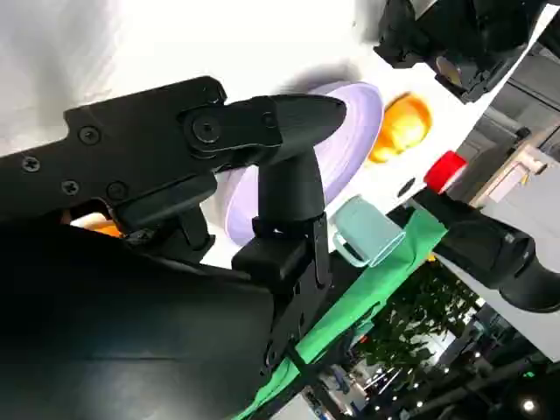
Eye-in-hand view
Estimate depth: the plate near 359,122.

The plate near 359,122 sits about 0.4m away.

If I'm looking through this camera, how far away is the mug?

0.5m from the camera.

